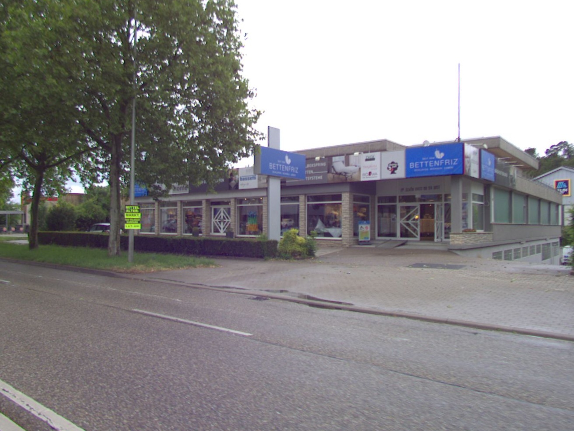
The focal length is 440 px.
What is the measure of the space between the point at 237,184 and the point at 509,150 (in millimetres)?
24189

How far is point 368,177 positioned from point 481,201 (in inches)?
302

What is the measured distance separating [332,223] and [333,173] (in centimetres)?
831

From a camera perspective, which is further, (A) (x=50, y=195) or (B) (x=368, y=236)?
(A) (x=50, y=195)

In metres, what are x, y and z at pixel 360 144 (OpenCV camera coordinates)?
(6.34, -6.00, 38.69)

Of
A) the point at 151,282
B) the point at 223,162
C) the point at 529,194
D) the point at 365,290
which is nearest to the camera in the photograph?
the point at 365,290

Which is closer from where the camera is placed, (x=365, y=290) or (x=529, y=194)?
(x=365, y=290)

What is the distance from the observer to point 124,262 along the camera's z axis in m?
15.9

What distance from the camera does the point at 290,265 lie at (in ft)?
55.9

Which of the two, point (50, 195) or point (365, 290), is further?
point (50, 195)

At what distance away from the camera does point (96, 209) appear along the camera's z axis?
44712mm

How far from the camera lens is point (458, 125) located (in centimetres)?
2213

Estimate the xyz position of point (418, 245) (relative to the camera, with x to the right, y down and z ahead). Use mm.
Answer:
(7279, 1640, 25220)

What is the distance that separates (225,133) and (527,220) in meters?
29.1

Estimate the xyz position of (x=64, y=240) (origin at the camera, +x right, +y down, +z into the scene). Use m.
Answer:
(-15.36, 1.71, 28.78)

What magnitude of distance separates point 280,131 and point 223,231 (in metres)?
13.6

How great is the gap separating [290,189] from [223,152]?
872 centimetres

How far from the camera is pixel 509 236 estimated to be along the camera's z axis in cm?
2989

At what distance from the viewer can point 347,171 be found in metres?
25.2

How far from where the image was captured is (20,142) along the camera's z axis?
15938mm

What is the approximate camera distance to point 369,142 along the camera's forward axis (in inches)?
1505

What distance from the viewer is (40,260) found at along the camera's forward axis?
59.7 ft

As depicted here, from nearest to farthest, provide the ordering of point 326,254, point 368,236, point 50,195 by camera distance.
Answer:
point 326,254 < point 368,236 < point 50,195
